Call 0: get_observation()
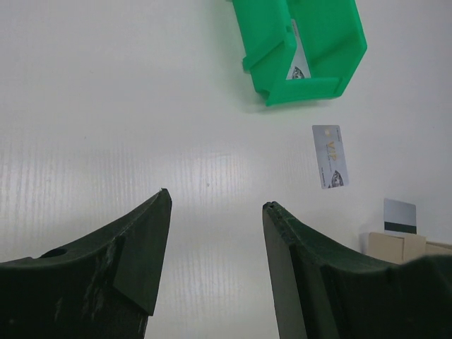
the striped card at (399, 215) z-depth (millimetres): 431
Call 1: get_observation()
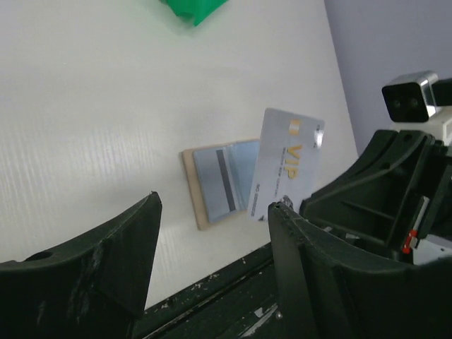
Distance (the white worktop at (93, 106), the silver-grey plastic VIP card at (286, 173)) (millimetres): 205
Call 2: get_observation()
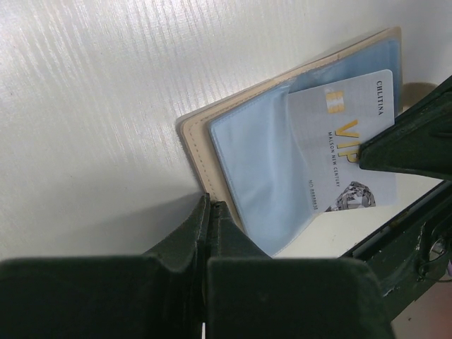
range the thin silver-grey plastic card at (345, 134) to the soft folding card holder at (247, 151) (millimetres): 56
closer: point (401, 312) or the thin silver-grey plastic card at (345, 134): thin silver-grey plastic card at (345, 134)
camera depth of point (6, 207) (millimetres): 107
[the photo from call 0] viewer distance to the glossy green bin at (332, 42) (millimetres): 338
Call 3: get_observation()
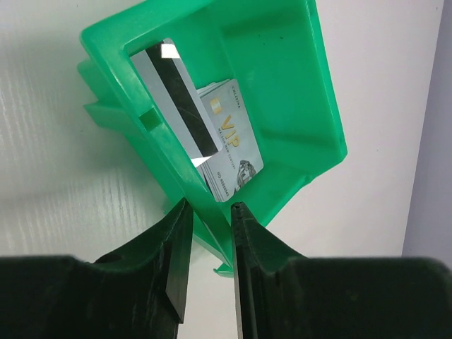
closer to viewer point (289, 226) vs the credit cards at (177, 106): credit cards at (177, 106)
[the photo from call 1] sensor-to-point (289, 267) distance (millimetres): 106
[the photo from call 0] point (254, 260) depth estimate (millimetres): 297
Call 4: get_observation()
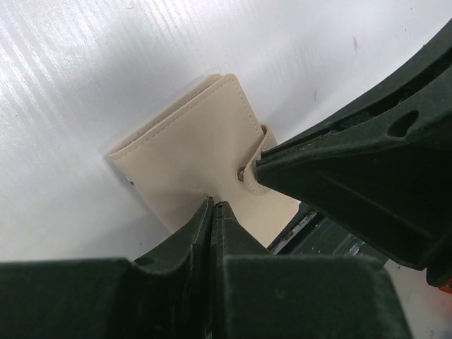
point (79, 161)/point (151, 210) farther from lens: point (151, 210)
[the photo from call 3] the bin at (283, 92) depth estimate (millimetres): 199
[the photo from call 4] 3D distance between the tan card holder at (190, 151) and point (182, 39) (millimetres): 60
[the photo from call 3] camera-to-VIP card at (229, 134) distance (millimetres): 215
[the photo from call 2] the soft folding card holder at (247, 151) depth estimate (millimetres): 146
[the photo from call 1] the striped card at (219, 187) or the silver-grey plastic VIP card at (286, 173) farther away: striped card
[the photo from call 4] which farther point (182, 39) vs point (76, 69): point (182, 39)
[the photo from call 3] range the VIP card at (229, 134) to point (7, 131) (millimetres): 137
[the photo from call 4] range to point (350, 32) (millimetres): 216
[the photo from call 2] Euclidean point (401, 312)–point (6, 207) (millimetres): 403
